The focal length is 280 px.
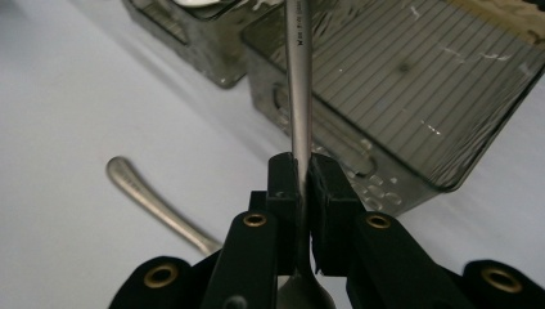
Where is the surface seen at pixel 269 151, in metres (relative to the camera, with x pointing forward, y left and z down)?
(0.227, 0.002, -0.003)

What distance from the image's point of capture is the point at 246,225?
6.5 cm

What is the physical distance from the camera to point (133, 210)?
0.690ft

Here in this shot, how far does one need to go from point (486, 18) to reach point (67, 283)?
0.435 m

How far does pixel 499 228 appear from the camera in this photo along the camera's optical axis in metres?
0.198

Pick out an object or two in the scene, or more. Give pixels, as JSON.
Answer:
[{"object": "slim metal utensil handle", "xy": [296, 77]}]

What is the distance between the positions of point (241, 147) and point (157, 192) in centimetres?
7.3

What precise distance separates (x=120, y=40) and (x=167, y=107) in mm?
103

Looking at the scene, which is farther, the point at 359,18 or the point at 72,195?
the point at 359,18

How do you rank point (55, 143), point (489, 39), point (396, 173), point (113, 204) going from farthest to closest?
1. point (489, 39)
2. point (55, 143)
3. point (113, 204)
4. point (396, 173)

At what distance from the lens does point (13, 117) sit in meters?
0.248

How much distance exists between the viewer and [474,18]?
284 mm

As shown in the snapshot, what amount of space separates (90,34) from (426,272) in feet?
1.152

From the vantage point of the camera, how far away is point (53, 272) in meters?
0.194

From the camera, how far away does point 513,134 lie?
0.749 ft

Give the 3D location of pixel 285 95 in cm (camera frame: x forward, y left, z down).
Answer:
(18.7, -0.9, -3.9)

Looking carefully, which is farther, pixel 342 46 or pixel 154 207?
pixel 342 46

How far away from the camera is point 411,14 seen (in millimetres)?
288
